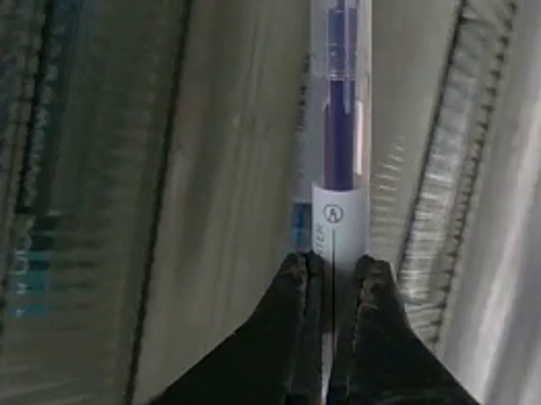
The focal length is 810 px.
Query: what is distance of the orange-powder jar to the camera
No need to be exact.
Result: can't see any orange-powder jar
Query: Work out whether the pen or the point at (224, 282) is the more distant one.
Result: the point at (224, 282)
